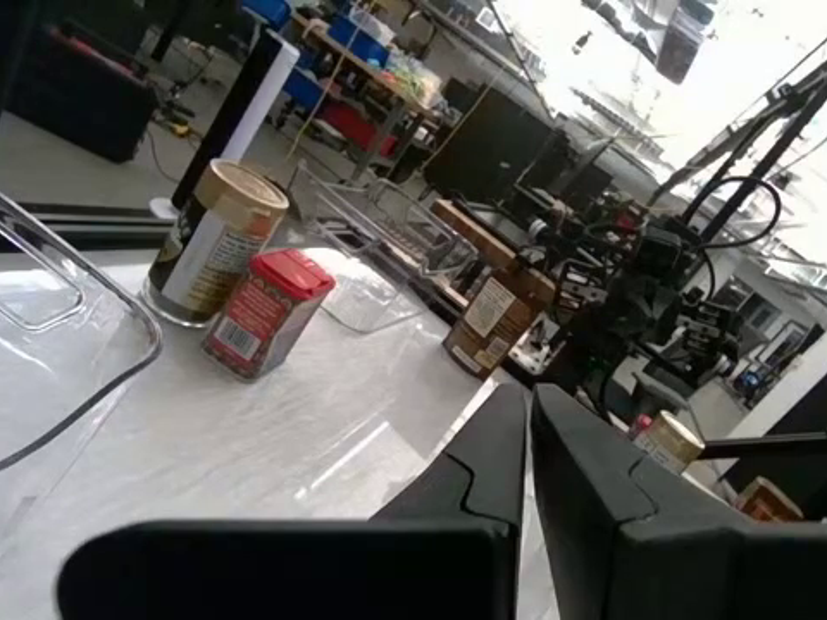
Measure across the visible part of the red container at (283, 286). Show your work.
Physical span ≈ 9.4 cm
Edges: (229, 367), (304, 255)
Apparent span = √((304 - 229)² + (367 - 255)²) = 135 px
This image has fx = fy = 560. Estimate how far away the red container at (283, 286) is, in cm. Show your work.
Distance from the camera = focal length × physical span / apparent span = 560 × 9.4 / 135 = 39.0 cm
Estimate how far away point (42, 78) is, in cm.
235.3
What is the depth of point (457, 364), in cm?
67.0
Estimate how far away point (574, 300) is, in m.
0.626
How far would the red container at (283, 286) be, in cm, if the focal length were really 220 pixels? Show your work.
Distance from the camera = focal length × physical span / apparent span = 220 × 9.4 / 135 = 15.3 cm
